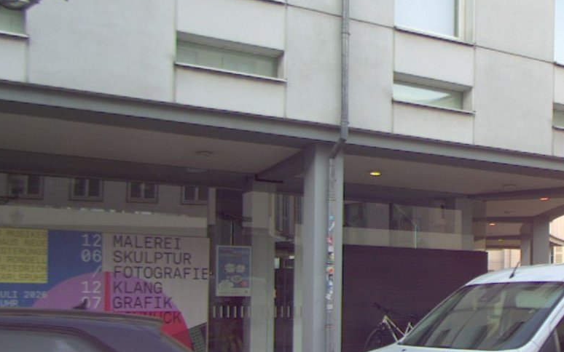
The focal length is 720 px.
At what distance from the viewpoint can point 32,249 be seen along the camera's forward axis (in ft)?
39.2

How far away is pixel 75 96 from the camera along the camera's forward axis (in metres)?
9.52

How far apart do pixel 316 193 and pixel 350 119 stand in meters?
1.16

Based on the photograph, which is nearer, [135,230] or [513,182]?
[135,230]

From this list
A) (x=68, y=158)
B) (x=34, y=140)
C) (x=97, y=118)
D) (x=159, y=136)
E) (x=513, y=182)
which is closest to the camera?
(x=97, y=118)

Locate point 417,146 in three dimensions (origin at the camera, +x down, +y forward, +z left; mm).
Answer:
(-456, 11197, -2122)

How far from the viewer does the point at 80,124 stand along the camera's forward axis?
10624mm

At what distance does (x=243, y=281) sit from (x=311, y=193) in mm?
3166

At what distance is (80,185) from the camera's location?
16.2 m

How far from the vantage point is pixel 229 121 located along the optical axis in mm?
10164

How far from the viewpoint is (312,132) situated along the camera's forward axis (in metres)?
10.6

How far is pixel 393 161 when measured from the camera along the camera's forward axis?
1234 centimetres

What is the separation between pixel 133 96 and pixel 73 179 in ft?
20.4

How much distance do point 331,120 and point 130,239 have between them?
4093 millimetres

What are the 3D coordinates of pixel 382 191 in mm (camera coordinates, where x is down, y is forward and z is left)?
(310, 15802, -2231)

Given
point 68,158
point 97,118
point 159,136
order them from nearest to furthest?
point 97,118 → point 159,136 → point 68,158

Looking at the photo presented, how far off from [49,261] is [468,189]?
8.11m

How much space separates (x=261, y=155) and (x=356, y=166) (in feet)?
5.82

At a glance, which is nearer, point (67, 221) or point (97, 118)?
point (97, 118)

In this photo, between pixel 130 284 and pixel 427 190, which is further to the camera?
pixel 427 190

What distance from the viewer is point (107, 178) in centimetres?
1540

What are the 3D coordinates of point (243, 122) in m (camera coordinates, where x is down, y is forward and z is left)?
(-0.68, 10.22, 0.48)

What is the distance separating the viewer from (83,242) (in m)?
12.2
